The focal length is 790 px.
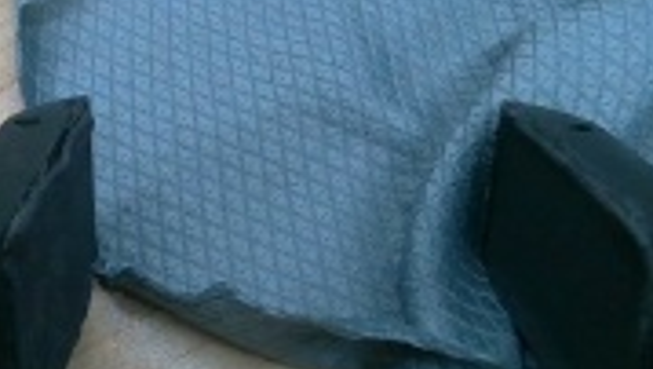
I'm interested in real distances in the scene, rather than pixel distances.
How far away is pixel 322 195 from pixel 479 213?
0.019 meters

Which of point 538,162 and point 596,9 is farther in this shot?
point 596,9

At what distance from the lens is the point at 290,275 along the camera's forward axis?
0.094m

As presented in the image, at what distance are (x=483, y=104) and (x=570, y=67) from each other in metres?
0.013

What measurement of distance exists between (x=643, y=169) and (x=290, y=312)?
0.044 metres

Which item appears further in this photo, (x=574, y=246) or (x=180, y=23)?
(x=180, y=23)

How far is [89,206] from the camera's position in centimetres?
8.9

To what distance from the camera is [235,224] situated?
9.6 centimetres

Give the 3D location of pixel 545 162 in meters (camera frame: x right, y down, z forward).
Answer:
(0.022, -0.002, 0.085)

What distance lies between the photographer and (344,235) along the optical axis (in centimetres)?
9.7

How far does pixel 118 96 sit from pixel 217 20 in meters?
0.019

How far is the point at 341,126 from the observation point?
10.3cm

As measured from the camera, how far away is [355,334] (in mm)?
94

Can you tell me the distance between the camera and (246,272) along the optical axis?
94 mm

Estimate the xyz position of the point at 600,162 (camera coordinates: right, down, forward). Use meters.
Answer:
(0.026, -0.002, 0.082)

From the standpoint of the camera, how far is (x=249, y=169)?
0.099 meters

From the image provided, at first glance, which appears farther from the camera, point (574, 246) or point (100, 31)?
point (100, 31)

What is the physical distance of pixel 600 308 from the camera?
0.254ft

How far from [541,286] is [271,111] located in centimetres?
3.8

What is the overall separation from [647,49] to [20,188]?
3.09 inches

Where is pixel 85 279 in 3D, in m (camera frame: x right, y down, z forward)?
(-0.029, 0.012, 0.094)
